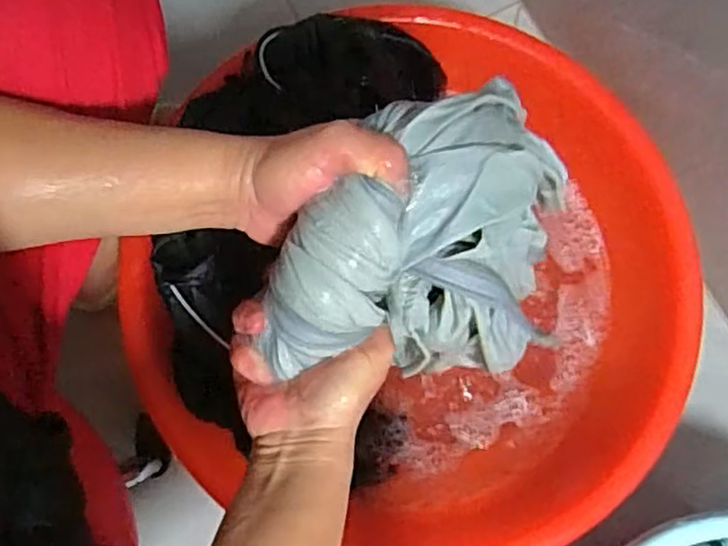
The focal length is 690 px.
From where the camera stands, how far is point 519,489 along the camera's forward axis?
0.66 m

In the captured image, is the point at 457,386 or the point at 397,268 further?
the point at 457,386

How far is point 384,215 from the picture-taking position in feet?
1.13

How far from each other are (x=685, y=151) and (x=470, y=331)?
42.2 cm

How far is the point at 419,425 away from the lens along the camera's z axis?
2.231 ft

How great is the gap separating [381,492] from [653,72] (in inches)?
19.49

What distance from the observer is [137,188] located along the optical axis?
34.3cm

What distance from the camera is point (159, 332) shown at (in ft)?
1.88

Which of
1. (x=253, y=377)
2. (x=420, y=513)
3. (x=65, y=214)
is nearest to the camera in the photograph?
(x=65, y=214)

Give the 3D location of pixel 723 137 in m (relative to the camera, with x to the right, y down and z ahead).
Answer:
(0.330, -0.128, 0.688)

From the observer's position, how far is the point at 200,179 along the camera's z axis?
354 mm

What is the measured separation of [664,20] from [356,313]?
1.646 feet

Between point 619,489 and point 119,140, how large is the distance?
1.661ft

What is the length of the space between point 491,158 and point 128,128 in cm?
18.6

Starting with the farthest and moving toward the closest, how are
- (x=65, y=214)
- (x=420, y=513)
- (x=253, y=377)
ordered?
(x=420, y=513) > (x=253, y=377) > (x=65, y=214)

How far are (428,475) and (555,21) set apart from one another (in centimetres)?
52.2

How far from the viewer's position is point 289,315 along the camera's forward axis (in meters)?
0.35

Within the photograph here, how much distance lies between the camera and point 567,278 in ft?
2.36

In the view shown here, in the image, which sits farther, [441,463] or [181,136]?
[441,463]

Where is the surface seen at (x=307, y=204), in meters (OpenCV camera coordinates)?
(-0.030, -0.035, 0.348)

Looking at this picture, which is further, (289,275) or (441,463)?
(441,463)

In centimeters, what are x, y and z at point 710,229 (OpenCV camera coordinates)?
(35.1, -4.7, 76.1)

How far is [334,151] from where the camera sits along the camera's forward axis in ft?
1.10
